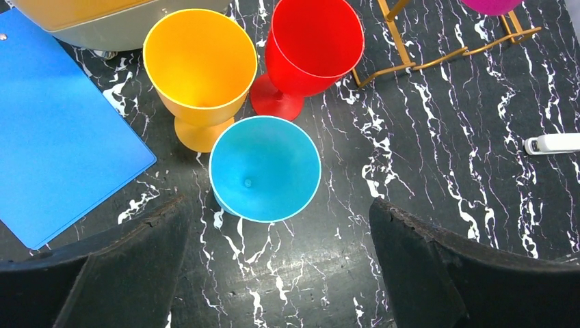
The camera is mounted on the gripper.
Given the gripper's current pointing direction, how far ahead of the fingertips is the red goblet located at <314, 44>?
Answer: 21.4 cm
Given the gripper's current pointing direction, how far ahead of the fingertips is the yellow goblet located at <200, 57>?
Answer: 17.3 cm
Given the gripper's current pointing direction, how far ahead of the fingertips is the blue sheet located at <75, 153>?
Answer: 14.3 cm
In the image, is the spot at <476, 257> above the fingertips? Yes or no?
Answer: No
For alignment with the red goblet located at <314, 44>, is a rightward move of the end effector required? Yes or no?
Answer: Yes
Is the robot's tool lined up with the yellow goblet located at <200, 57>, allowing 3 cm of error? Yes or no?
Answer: No
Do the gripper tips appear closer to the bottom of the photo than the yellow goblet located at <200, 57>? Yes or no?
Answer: Yes
